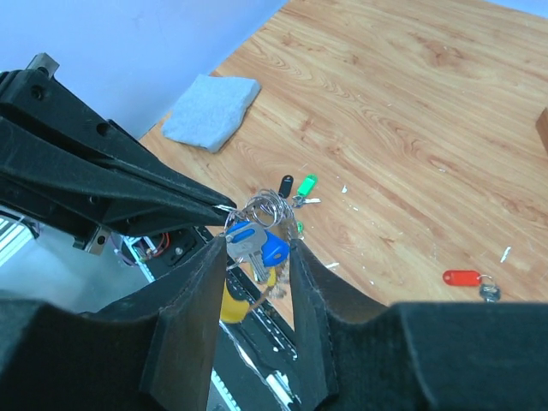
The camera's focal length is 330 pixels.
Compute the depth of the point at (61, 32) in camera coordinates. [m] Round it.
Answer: The camera is 0.63 metres from the point at (61, 32).
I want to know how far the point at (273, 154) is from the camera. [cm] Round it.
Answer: The point at (273, 154) sits about 67 centimetres away.
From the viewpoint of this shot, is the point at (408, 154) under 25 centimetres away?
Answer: no
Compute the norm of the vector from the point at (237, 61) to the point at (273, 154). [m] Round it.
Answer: Roughly 0.31 metres in a straight line.
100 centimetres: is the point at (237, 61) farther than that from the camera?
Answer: no
